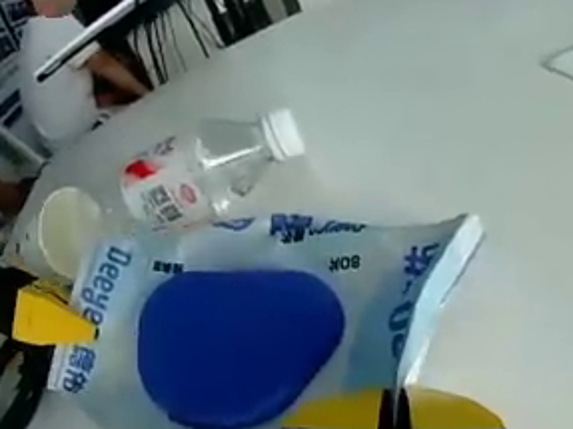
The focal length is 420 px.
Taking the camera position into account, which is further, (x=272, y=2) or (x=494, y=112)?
(x=272, y=2)

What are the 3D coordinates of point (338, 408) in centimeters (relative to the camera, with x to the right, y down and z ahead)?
(1.1, 4.8, 9.5)

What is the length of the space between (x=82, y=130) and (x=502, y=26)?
1.565 meters

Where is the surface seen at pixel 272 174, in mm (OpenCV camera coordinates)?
(-10, -27, 287)

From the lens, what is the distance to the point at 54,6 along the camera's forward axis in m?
1.324

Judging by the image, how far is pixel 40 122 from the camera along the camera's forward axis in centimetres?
141.1

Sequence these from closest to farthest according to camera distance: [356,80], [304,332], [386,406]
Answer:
[386,406] → [304,332] → [356,80]

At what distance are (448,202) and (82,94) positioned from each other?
1.613m

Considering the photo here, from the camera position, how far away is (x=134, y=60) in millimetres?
1674

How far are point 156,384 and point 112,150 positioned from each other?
0.397m

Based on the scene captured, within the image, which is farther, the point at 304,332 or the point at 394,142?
the point at 394,142

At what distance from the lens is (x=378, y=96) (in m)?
0.308

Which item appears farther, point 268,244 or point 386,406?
point 268,244

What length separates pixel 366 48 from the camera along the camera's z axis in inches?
15.42

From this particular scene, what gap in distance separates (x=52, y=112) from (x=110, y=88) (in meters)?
0.292

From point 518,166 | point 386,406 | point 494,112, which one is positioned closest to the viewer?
point 386,406

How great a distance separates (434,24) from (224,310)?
0.349 metres

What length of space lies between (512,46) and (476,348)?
0.260m

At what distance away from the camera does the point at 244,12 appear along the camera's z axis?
2.355 ft

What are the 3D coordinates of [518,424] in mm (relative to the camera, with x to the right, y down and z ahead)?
(73, 72, 112)

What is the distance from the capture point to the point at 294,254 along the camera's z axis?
0.628ft

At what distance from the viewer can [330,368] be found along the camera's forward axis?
5.71 inches

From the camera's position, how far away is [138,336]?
0.658 feet
